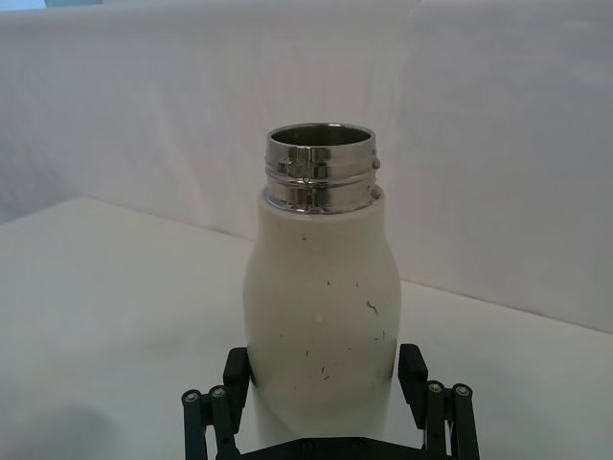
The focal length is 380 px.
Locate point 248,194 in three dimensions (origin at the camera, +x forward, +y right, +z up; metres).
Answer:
(0.500, -0.081, 0.056)

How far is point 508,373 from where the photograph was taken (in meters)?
0.321

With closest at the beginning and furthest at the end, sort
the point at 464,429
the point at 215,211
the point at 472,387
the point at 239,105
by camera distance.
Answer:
the point at 464,429, the point at 472,387, the point at 239,105, the point at 215,211

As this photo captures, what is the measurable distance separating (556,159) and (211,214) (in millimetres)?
426

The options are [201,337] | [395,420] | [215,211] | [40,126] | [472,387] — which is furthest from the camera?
[40,126]

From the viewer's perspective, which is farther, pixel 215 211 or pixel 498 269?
pixel 215 211

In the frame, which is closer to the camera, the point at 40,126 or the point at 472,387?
the point at 472,387

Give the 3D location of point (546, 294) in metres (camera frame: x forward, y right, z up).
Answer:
(0.370, 0.234, -0.058)

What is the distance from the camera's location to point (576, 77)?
0.286 meters

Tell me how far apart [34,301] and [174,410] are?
0.256m

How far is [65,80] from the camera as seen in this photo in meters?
0.572

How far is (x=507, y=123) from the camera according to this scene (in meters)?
0.321

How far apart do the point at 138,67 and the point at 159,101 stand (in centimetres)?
4.9

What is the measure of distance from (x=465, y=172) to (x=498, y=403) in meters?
0.203

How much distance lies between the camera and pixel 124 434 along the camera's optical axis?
0.918 feet

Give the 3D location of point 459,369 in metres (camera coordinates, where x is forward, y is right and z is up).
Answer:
(0.326, 0.130, -0.116)

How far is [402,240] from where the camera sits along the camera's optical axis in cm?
42.1

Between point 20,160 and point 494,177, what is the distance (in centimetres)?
85.3

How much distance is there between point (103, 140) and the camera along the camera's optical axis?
23.36 inches

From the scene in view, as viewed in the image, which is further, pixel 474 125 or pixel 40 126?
pixel 40 126

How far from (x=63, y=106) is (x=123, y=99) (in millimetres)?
152

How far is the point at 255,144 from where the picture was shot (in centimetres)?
45.8

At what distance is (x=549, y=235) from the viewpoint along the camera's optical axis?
1.131ft
